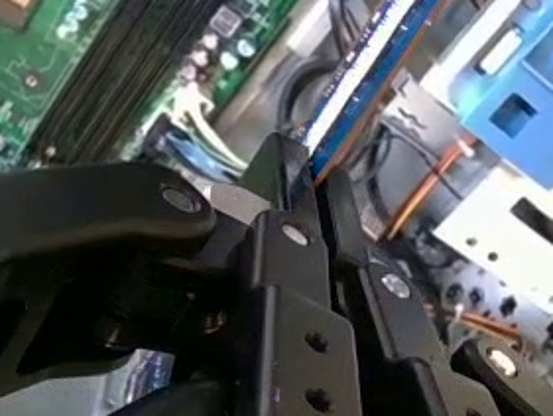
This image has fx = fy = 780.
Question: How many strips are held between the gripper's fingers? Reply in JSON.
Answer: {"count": 1}

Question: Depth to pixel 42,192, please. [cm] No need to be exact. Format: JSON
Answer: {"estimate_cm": 9}

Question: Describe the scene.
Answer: A black gripper reaches into what looks like the inside of a computer and holds a narrow strip with a blue face between its fingers. A green circuit board with dark slots is at the upper left, with wires nearby. Blue and pale metal or plastic parts are on the right.

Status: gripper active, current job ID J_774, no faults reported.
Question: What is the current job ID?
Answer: The current job ID is J_774.

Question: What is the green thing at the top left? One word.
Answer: Motherboard

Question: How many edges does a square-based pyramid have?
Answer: Eight edges

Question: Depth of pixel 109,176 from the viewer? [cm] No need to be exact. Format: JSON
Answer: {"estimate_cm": 11}

